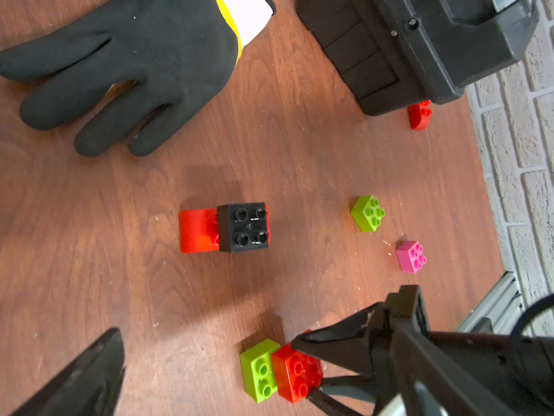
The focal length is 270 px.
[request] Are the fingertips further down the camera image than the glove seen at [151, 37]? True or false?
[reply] True
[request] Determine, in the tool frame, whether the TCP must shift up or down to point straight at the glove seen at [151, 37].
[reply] up
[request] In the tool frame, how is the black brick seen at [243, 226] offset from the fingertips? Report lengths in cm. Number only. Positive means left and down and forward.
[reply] [+1.2, +2.9, +9.8]
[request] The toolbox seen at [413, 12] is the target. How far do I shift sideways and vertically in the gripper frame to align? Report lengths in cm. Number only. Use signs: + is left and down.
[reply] [-15.4, -10.4]
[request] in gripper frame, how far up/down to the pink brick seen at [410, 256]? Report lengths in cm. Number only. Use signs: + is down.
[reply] +17.6
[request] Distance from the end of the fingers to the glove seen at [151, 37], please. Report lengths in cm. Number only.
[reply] 22.0
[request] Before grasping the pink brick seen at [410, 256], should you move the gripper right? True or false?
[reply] True
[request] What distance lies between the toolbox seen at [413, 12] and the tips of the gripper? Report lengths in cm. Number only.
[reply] 31.5
